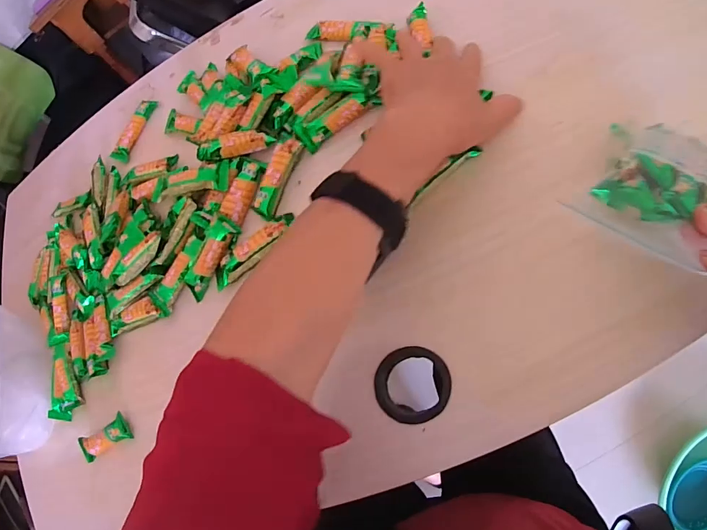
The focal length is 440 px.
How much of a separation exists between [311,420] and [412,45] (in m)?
0.333

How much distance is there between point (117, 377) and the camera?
434 mm

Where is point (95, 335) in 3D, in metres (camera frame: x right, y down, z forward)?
(-0.289, 0.082, 0.430)

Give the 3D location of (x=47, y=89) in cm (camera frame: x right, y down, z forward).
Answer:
(-113.3, -60.0, 123.2)

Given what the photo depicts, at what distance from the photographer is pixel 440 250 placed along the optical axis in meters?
0.349

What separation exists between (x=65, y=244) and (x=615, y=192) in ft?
1.918

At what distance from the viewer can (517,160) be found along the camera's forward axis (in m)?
0.348

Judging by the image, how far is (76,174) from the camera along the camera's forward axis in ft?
1.853

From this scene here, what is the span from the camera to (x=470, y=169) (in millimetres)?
358

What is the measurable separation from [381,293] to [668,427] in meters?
0.832

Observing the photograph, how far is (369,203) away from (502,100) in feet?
0.578

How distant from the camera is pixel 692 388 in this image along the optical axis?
685 mm

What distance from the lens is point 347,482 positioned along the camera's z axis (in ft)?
1.097

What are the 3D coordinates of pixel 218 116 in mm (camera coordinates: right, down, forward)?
(-146, -154, 436)

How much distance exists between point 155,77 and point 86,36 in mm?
701

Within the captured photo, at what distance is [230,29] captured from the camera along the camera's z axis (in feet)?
1.717

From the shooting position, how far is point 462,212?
352mm
